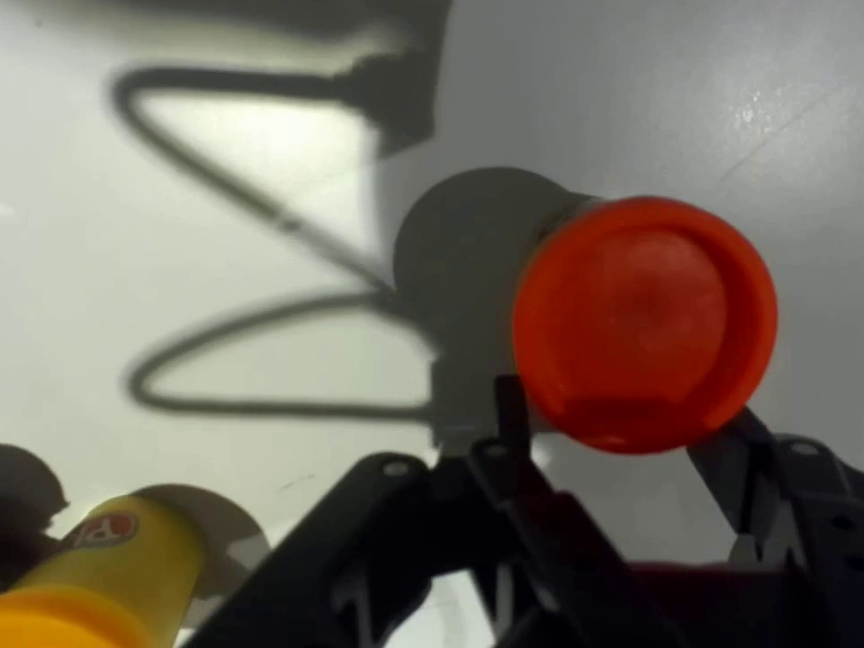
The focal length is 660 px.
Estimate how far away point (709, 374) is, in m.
0.144
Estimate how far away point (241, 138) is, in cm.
16.2
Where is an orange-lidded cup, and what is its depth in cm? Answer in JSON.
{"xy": [646, 295], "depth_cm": 13.9}
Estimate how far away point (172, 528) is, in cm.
18.7
